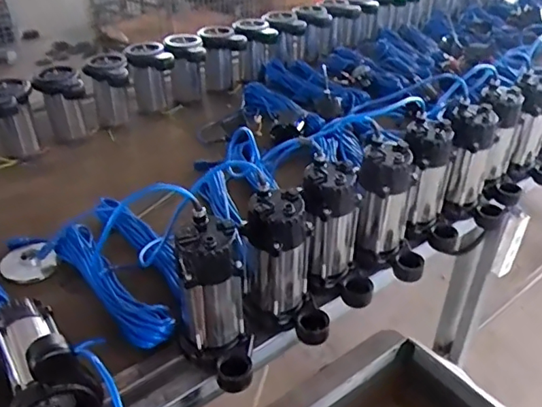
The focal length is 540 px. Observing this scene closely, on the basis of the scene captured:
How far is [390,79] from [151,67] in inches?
30.72

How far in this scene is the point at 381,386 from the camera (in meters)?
0.92

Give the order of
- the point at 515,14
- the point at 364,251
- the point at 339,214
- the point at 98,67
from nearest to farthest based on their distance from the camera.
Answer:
the point at 339,214 < the point at 364,251 < the point at 98,67 < the point at 515,14

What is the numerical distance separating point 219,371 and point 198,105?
1019mm

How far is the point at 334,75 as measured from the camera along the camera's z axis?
178.6cm

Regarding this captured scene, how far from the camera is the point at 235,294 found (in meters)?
0.84

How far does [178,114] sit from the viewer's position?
5.360 feet

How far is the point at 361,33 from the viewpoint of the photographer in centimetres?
213.7

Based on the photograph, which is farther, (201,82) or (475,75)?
(201,82)

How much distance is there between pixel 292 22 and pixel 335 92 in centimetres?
37.8

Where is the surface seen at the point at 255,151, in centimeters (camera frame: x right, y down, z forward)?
(-2.9, -9.7, 100.3)

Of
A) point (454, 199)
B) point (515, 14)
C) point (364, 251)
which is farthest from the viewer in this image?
point (515, 14)

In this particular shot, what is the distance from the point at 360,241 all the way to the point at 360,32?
1.31 m

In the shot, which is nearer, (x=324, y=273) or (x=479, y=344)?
(x=324, y=273)

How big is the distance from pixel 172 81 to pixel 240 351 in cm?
114.3

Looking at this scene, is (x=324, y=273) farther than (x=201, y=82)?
No

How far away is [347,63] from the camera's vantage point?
1.85 m

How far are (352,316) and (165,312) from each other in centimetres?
113.5

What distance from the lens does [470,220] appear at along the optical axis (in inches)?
48.48

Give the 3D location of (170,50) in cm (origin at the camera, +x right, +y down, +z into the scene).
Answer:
(-30.6, -46.4, 164.0)

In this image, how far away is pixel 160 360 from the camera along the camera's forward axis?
0.90 m

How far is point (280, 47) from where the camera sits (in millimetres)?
1914

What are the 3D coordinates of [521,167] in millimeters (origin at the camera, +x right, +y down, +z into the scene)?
(623, -90, 1339)
